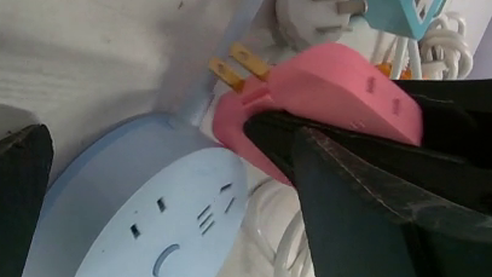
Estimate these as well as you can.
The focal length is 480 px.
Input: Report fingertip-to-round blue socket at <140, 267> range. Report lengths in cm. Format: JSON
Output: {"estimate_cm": 5.5}
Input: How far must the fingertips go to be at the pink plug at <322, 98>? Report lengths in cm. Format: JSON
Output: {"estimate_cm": 5.0}
